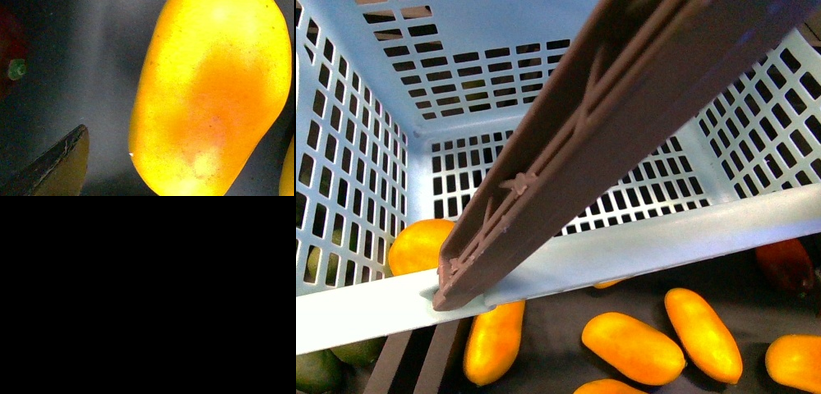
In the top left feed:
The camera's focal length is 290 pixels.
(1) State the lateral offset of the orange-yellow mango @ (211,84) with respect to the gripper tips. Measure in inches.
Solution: Right by 0.1 inches.
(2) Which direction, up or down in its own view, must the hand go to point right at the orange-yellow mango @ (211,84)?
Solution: Up.
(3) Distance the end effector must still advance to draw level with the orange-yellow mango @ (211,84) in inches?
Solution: About 0.6 inches.
